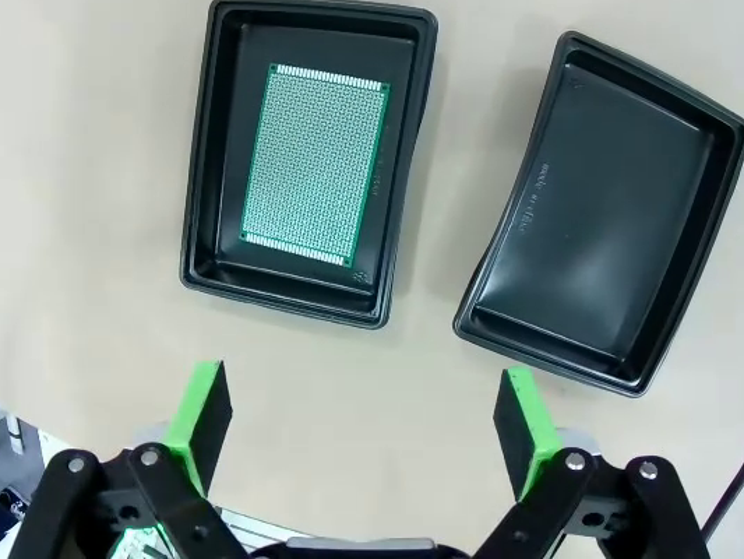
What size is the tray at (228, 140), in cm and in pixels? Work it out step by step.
Physical size ≈ 18.9 cm
Edge pixels: (284, 310), (326, 1)
Size in the image = sqrt((326 - 284)^2 + (310 - 1)^2) = 312 px
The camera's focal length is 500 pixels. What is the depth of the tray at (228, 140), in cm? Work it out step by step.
Depth = focal length * physical size / size in the image = 500 * 18.9 / 312 = 30.3 cm
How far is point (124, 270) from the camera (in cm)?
36.1
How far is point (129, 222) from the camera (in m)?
0.35
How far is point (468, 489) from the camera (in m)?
0.34
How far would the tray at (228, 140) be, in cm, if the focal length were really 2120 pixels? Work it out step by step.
Depth = focal length * physical size / size in the image = 2120 * 18.9 / 312 = 128.4 cm
